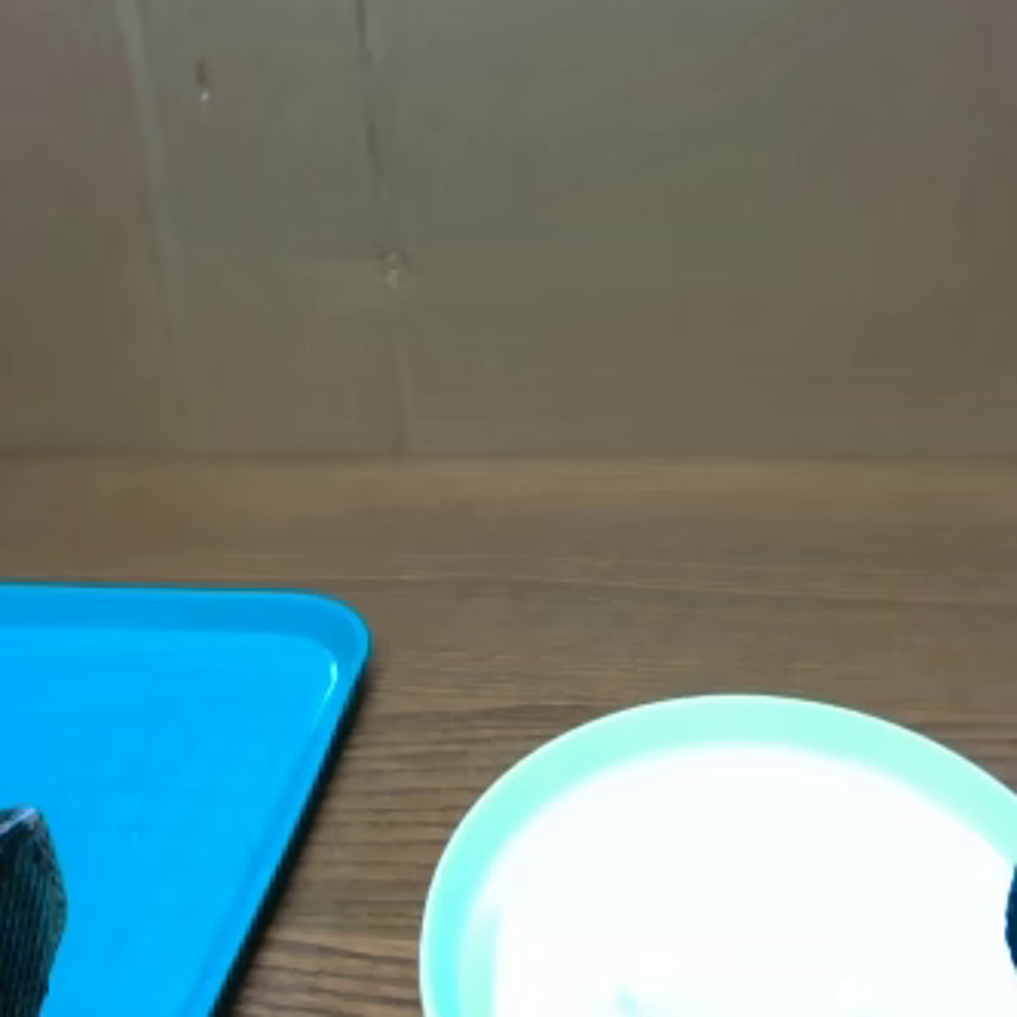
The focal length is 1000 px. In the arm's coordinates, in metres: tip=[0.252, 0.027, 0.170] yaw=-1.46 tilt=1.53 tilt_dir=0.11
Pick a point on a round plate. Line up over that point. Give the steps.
Round plate: at (739, 871)
Where the gripper would land: below the picture
Gap right in the picture ≈ 0.058 m
Gap up in the picture ≈ 0.161 m
Picture right, in the arm's axes = (cos(yaw), sin(yaw)) = (cos(-1.46), sin(-1.46)) = (0.111, -0.994)
Picture up, in the arm's axes = (-sin(yaw), cos(yaw)) = (0.994, 0.111)
Move = gap right × picture right + gap up × picture up = 0.058 × (0.111, -0.994) + 0.161 × (0.994, 0.111) = (0.166, -0.040) m
Goal = tip + move = (0.252, 0.027) + (0.166, -0.040) = (0.418, -0.013) m
Distance to move = √(0.166² + (-0.040)²) = 0.171 m
Lined up before the move (within 0.02 m)? 0.171 ≥ 0.02, so no
